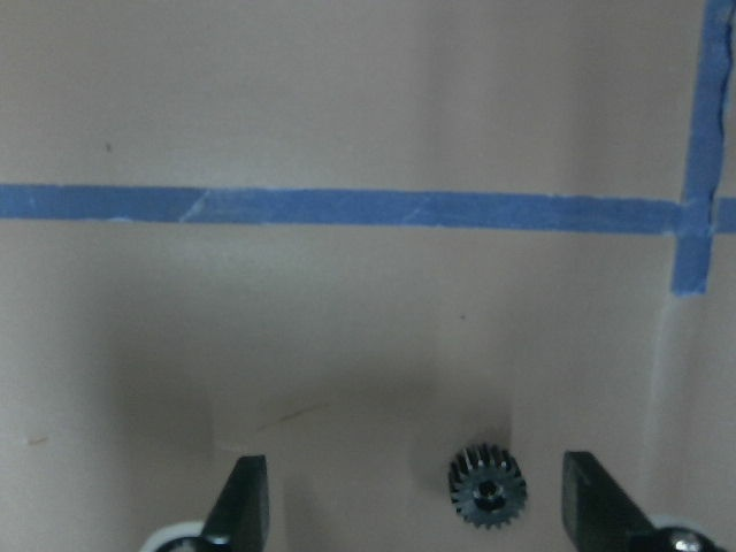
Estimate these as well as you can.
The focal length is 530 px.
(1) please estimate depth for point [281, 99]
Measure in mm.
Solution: 146 mm
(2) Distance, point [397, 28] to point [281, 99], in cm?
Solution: 3.7 cm
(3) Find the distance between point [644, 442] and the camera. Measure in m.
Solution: 0.158 m
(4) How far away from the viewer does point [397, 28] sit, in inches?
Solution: 5.6 in
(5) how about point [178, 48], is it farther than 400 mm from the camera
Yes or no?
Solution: no
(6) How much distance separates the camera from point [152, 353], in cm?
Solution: 16.0 cm
